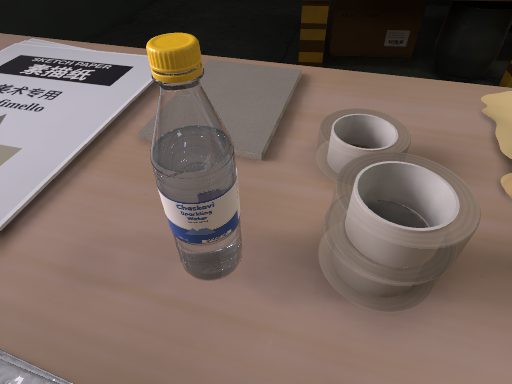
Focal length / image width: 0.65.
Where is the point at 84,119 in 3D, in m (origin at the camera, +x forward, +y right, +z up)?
(0.522, -0.266, 0.112)

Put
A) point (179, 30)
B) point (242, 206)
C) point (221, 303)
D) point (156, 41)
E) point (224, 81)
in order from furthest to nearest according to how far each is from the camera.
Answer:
point (179, 30) → point (224, 81) → point (242, 206) → point (221, 303) → point (156, 41)

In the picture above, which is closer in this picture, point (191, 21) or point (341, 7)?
point (341, 7)

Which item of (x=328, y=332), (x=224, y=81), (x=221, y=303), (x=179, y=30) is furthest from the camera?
(x=179, y=30)

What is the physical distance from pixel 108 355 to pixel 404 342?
0.811 feet

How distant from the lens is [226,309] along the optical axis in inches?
12.07

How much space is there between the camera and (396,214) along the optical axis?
33.8cm

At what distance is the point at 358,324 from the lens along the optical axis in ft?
0.965

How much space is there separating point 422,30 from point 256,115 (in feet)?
10.029

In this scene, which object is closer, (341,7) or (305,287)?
(305,287)

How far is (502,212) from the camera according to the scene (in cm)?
38.4

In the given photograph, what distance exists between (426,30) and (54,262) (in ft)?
11.115

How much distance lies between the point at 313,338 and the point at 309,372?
0.027 m

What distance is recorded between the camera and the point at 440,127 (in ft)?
1.674

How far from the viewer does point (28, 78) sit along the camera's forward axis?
0.630m

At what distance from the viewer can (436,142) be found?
1.585ft

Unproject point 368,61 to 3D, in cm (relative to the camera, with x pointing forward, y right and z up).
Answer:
(246.7, 82.5, 95.7)

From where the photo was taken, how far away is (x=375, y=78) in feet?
2.072

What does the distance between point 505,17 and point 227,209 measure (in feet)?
7.932

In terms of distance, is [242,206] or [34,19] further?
[34,19]

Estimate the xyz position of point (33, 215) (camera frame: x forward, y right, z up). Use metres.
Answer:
(0.396, -0.262, -0.028)

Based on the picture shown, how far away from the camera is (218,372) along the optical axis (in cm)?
26.8

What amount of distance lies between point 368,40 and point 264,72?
7.110 ft
